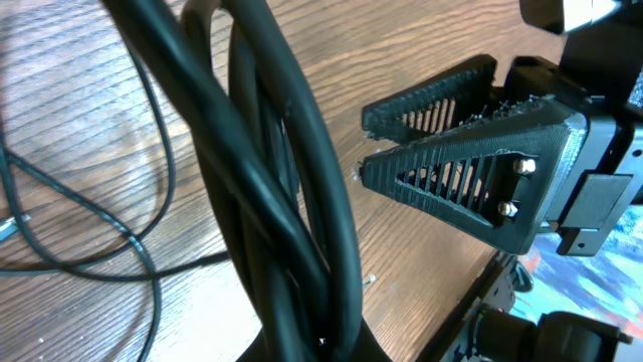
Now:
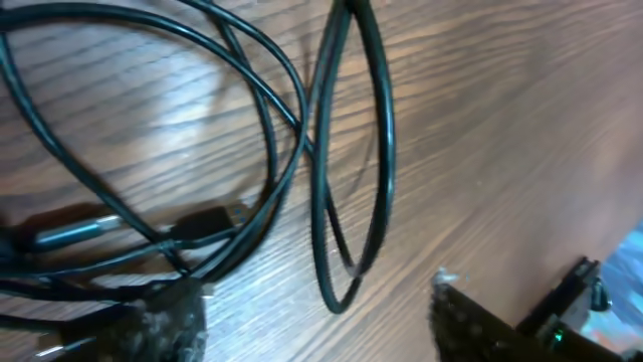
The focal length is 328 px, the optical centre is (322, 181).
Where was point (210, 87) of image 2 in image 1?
[109, 139]
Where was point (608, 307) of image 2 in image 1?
[532, 286]
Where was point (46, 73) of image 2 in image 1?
out of view
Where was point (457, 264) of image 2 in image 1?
[369, 262]
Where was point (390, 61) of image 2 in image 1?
hidden
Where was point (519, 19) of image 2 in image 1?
[376, 58]
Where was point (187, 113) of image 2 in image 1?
[92, 159]
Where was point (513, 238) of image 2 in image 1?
[422, 234]
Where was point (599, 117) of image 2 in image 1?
hidden
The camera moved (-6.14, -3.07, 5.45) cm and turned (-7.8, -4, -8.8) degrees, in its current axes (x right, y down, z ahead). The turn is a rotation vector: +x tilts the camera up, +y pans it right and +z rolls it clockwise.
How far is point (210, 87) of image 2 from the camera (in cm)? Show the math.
Same point in image 1: (109, 139)
Lens distortion: small
Corrected for the turn = (109, 139) rotated by (7.8, 4, 8.8) degrees = (146, 65)
Shift in x = 146 - 210 = -64 px
Pixels from centre = 146 - 322 = -176 px
Depth = (focal length · move right - pixels from centre · move ahead) / shift = (328 · (-6.14) - (-176) · 5.45) / (-64) = (-2013.92 - (-959.2)) / (-64) = -1054.72 / (-64) = 16.5 cm
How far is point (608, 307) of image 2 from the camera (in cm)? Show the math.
Same point in image 1: (532, 286)
Lens distortion: small
Corrected for the turn = (532, 286) rotated by (7.8, 4, 8.8) degrees = (541, 275)
Shift in x = 541 - 608 = -67 px
Pixels from centre = 541 - 322 = 219 px
Depth = (focal length · move right - pixels from centre · move ahead) / shift = (328 · (-6.14) - 219 · 5.45) / (-67) = (-2013.92 - 1193.55) / (-67) = -3207.47 / (-67) = 47.9 cm
